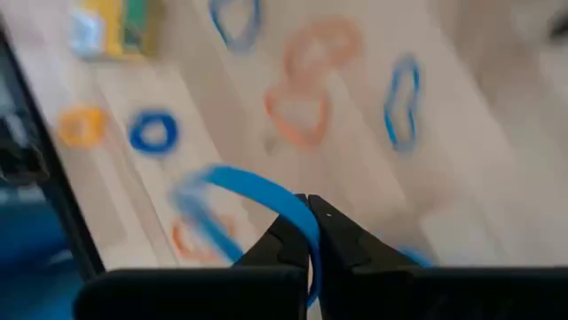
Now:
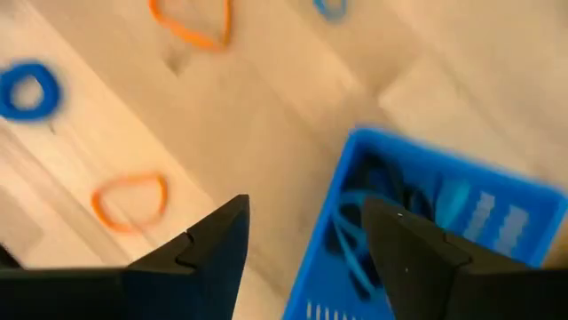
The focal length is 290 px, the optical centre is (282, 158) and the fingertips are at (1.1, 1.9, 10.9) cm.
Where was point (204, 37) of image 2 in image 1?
[295, 133]
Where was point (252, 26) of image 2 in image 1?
[336, 137]
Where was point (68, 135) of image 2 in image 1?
[171, 171]
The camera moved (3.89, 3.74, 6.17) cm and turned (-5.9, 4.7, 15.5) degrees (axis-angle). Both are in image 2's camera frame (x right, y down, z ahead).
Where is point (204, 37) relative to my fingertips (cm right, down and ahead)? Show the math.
Match in image 1: (295, 133)
Lens distortion: small
Corrected for the turn = (295, 133) rotated by (5.9, -4.7, -15.5) degrees = (260, 103)
Parallax in y = 103 - 37 = 66 px
Pixels from centre = 103 - 158 = -55 px
Depth = (focal length × move down - pixels from centre × move ahead) / parallax = (290 × 3.74 - (-55) × 6.17) / 66 = (1084.6 - (-339.35)) / 66 = 1423.95 / 66 = 21.6 cm
Right of the camera = (x - centre x) × depth / focal length = (204 - 282) × 21.6 / 290 = -5.8 cm
Down from the camera = (y - centre y) × depth / focal length = (37 - 158) × 21.6 / 290 = -9.0 cm
Offset = (right, down, depth) - fingertips = (-5.8, -9.0, 21.6) - (1.1, 1.9, 10.9) = (-6.9, -10.9, 10.7) cm
Is that point where the fingertips would close? no
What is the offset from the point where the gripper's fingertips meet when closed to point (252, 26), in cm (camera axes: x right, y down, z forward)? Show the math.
Match in image 1: (336, 137)
Lens distortion: small
Corrected for the turn = (336, 137) rotated by (5.9, -4.7, -15.5) degrees = (301, 97)
Parallax in y = 97 - 26 = 71 px
Pixels from centre = 97 - 158 = -61 px
Depth = (focal length × move down - pixels from centre × move ahead) / parallax = (290 × 3.74 - (-61) × 6.17) / 71 = (1084.6 - (-376.37)) / 71 = 1460.97 / 71 = 20.6 cm
Right of the camera = (x - centre x) × depth / focal length = (252 - 282) × 20.6 / 290 = -2.1 cm
Down from the camera = (y - centre y) × depth / focal length = (26 - 158) × 20.6 / 290 = -9.4 cm
Offset = (right, down, depth) - fingertips = (-2.1, -9.4, 20.6) - (1.1, 1.9, 10.9) = (-3.2, -11.3, 9.7) cm
Is that point where the fingertips would close? no
